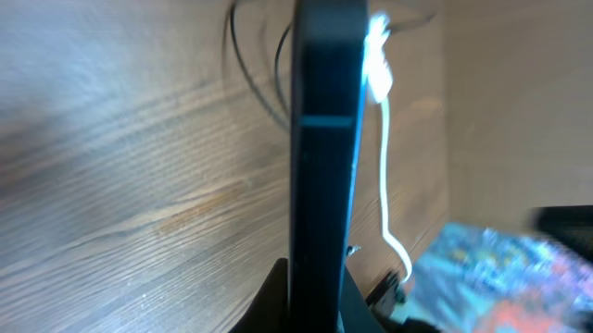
the spot at pixel (258,96) further from lens than the spot at pixel (579,308)
Answer yes or no. no
What's the z-distance of the spot at pixel (536,206) from the camera, in centimetres? Number only. 82.4
If I'm looking through this camera, how far away is the spot at pixel (511,252), in centimetres? Number only. 91.9
